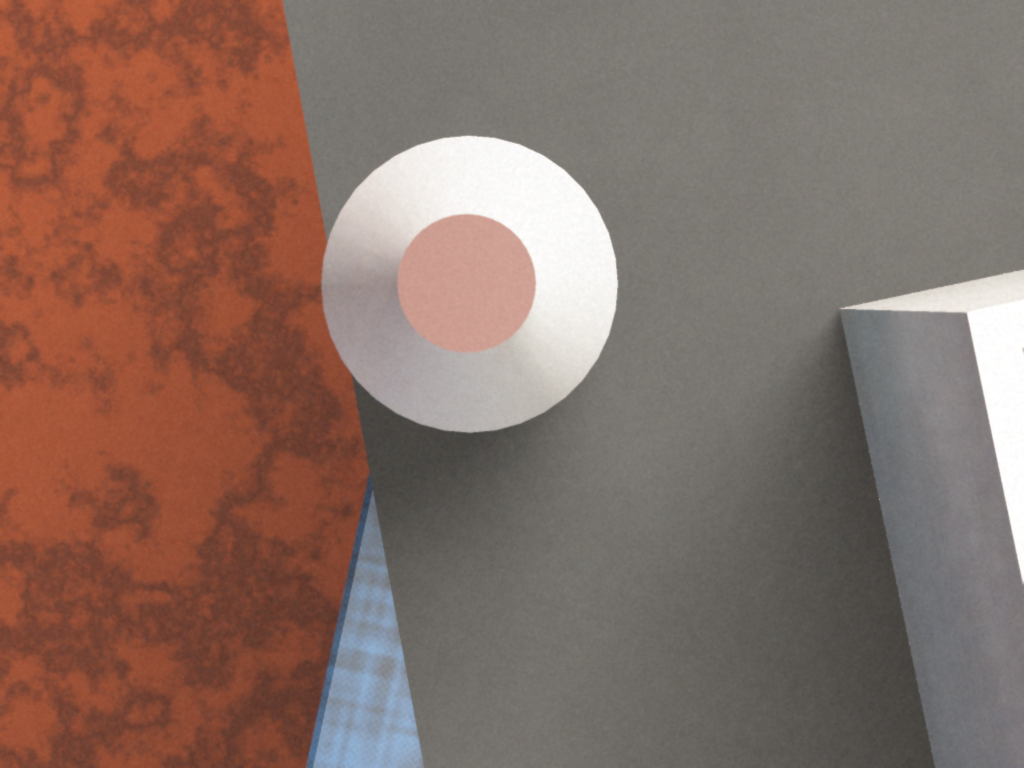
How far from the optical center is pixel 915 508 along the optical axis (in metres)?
0.734

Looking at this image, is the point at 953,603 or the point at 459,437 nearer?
the point at 953,603

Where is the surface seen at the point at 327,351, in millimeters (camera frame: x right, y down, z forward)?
(-99, -18, 1544)

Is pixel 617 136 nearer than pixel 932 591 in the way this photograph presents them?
No

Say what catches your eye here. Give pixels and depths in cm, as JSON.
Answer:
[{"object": "bottle", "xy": [469, 284], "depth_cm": 61.8}]

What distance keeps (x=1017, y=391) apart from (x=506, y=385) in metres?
0.127

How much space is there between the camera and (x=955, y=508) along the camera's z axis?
66.3 cm

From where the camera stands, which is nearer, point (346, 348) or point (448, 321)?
point (448, 321)

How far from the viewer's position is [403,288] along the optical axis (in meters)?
0.618

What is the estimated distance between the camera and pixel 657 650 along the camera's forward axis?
2.654 ft

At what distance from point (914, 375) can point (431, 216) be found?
0.413ft

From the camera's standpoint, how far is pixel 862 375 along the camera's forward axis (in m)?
0.786

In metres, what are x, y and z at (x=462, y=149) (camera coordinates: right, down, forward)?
(-0.012, -0.055, 0.668)

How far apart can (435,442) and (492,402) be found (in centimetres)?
14.4

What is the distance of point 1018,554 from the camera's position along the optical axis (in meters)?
0.588

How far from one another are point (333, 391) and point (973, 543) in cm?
92.1

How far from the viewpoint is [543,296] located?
645 millimetres

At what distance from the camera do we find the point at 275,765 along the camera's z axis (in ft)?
5.087
